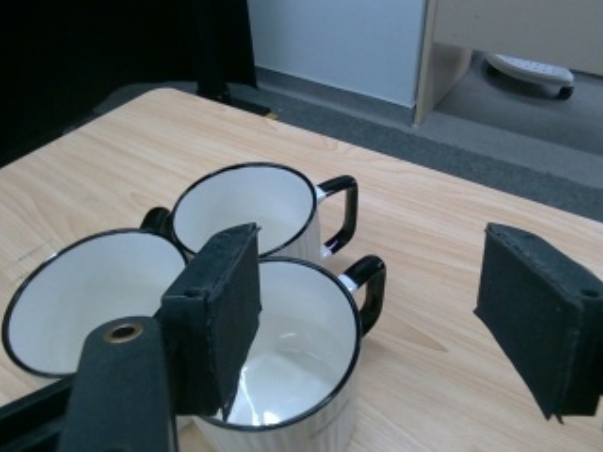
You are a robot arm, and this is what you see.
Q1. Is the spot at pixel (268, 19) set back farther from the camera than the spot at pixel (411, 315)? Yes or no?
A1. Yes.

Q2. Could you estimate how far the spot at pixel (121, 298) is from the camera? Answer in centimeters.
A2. Around 25.9 cm.

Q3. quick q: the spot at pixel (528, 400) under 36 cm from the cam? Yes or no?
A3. Yes.

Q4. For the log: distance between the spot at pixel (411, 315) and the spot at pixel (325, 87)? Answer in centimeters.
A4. Around 154.8 cm.

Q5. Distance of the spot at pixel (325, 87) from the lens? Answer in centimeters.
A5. Around 170.2 cm.

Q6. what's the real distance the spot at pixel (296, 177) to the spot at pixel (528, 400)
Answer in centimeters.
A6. Around 20.3 cm.

